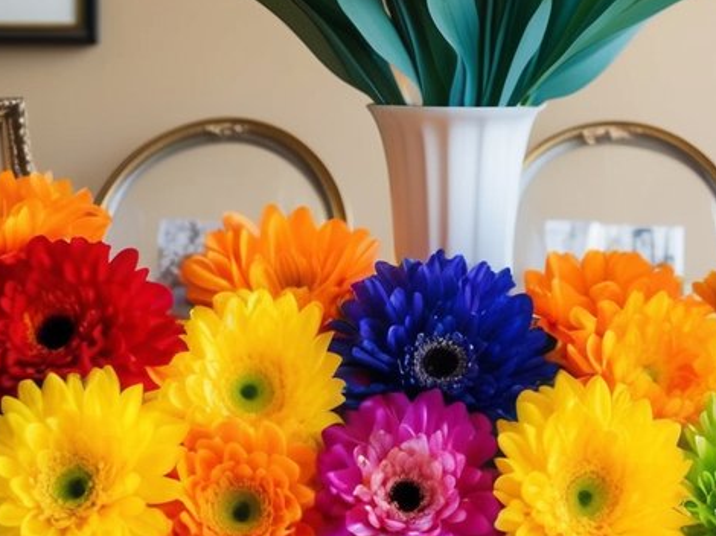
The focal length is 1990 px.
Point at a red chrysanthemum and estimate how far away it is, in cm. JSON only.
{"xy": [60, 319], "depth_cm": 99.8}
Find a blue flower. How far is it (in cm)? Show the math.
Pixel: (442, 335)
Opposite edges: (332, 322), (550, 349)
Apparent size = sqrt((550 - 332)^2 + (349 - 322)^2) = 220 px
Physical size ≈ 11.2 cm
Distance from the camera = focal length * physical size / apparent size = 1990 * 11.2 / 220 = 101.3 cm
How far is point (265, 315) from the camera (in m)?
1.023
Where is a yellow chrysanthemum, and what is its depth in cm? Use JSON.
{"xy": [72, 481], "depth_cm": 95.8}
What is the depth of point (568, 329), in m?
1.037
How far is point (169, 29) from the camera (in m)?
2.012
